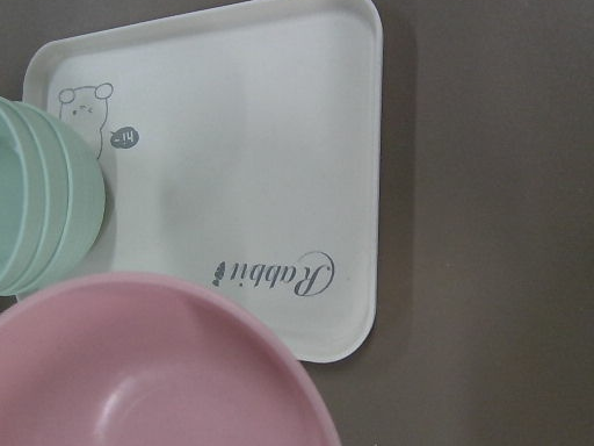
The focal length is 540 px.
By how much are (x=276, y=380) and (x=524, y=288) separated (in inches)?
6.02

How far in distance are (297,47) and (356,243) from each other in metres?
0.13

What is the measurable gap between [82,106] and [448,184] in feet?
0.96

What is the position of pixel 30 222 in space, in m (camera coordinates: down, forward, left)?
(0.000, 0.319, 0.158)

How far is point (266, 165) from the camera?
34.4 cm

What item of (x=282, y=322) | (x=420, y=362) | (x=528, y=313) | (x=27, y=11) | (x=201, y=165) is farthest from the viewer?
(x=27, y=11)

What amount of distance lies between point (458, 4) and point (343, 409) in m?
0.24

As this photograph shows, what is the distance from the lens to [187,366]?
0.19 meters

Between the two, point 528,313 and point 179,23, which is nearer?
point 528,313

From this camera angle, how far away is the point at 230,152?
0.36 meters

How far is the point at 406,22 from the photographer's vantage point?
0.31m

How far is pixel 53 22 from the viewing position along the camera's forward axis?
44.6 centimetres

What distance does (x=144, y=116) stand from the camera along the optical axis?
0.39 m

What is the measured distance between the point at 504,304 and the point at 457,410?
0.201ft

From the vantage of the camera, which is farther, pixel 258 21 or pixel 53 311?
pixel 258 21

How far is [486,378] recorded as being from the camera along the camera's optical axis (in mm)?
278

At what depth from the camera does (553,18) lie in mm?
271

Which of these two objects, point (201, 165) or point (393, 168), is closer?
point (393, 168)

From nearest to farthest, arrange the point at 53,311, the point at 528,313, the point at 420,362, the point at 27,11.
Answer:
the point at 53,311, the point at 528,313, the point at 420,362, the point at 27,11

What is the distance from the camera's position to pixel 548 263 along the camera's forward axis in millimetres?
267

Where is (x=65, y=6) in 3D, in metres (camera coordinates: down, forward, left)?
(-0.179, 0.440, 0.191)

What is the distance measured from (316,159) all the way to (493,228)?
0.363ft

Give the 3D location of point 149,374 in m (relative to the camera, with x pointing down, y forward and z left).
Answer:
(0.055, 0.195, 0.053)
